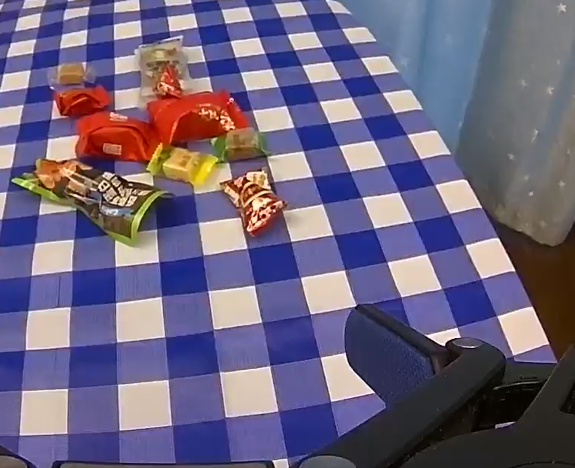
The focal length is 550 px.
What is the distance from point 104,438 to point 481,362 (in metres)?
0.24

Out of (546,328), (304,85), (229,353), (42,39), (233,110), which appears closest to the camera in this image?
(229,353)

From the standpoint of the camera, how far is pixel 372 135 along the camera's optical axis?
0.43 meters

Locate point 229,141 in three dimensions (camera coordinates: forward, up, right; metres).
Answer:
(0.400, 0.066, -0.041)

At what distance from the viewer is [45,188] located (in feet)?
1.21

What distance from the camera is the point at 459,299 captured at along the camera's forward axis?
33.3 cm

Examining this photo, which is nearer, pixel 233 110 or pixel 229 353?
pixel 229 353

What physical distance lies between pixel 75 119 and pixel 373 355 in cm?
39.0

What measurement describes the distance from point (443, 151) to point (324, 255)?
0.14 m

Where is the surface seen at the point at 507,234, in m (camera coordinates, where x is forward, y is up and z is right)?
(1.358, -0.013, 0.563)

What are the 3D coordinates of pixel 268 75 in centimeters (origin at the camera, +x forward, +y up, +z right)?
(47.6, 13.7, -1.4)

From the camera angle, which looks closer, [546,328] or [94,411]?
[94,411]

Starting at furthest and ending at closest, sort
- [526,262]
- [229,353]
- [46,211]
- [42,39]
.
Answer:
[526,262] → [42,39] → [46,211] → [229,353]

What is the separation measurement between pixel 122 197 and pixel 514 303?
263 mm

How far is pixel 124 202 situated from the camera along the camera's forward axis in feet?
1.17

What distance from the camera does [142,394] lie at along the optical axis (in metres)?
0.29

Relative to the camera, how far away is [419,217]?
37.6 centimetres

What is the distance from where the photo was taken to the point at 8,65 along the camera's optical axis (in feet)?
1.57

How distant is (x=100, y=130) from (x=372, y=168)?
0.658ft

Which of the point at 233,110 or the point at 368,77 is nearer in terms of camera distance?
the point at 233,110

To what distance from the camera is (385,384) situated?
115 mm

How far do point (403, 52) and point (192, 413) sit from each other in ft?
3.06

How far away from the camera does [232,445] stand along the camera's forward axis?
273 millimetres
